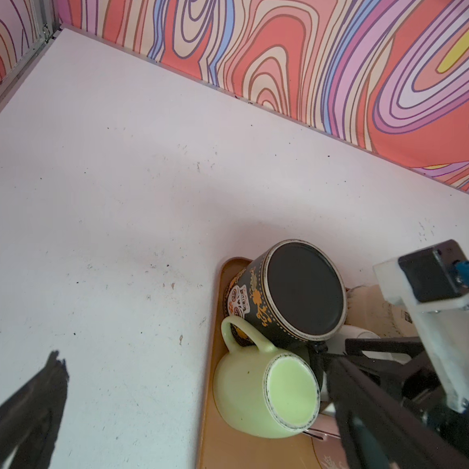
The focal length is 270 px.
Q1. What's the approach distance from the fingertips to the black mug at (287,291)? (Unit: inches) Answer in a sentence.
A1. The gripper's remaining advance to be level with the black mug at (287,291) is 6.2 in.

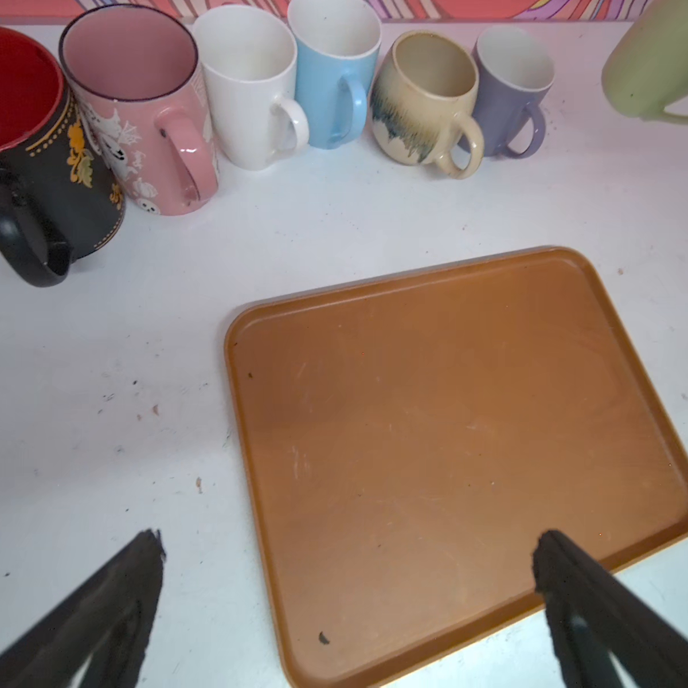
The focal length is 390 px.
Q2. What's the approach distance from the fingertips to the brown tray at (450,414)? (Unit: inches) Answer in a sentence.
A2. The gripper's remaining advance to be level with the brown tray at (450,414) is 8.1 in.

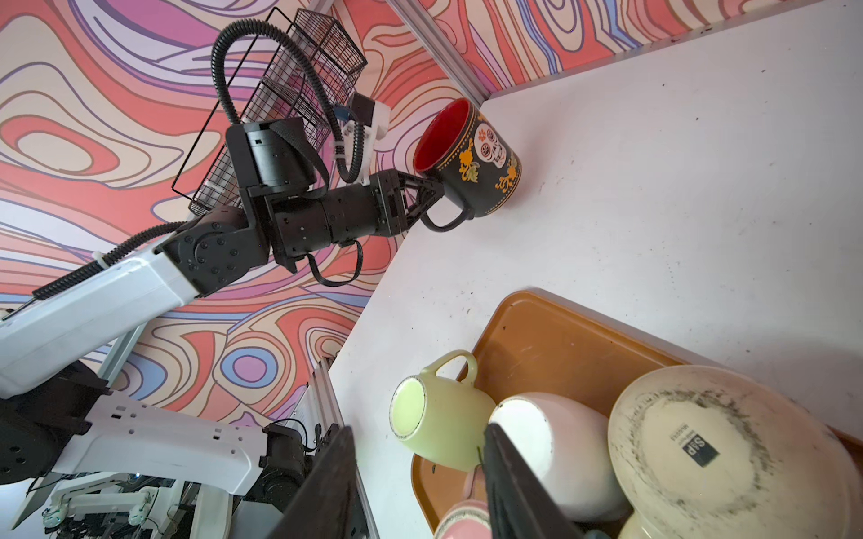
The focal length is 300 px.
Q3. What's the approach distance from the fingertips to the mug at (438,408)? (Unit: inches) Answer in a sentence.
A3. The gripper's remaining advance to be level with the mug at (438,408) is 5.8 in.

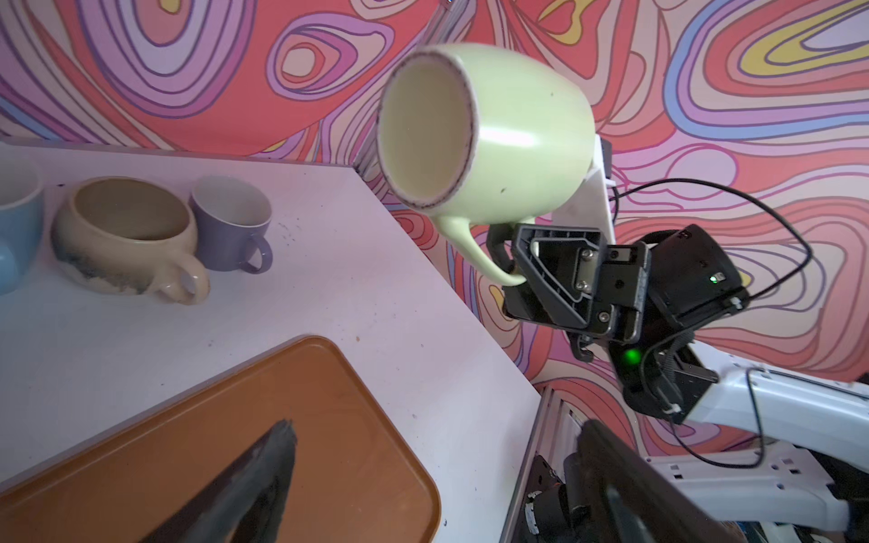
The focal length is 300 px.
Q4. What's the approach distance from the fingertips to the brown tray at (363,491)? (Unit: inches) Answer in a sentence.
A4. The gripper's remaining advance to be level with the brown tray at (363,491) is 5.2 in.

